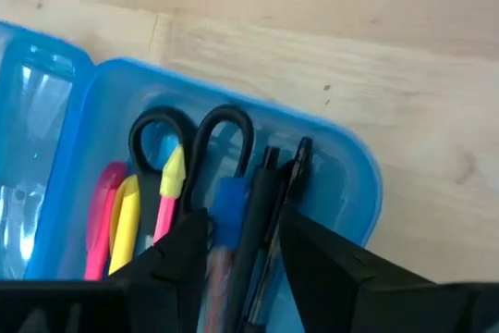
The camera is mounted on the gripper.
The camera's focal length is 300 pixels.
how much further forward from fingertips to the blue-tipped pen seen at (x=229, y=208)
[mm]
approximately 18 millimetres
